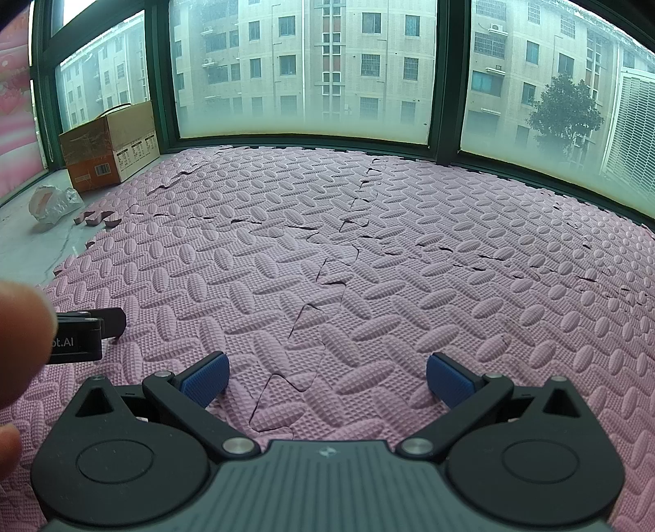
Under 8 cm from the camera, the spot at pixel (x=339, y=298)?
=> No
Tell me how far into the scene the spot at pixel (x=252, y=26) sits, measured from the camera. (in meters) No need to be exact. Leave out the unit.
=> 0.43
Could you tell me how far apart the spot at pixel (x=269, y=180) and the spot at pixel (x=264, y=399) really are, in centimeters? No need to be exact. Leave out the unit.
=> 30
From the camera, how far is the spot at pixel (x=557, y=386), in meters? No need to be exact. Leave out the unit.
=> 0.07
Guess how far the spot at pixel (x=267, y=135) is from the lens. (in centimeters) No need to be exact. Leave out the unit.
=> 56
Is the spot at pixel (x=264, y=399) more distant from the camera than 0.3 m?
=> No
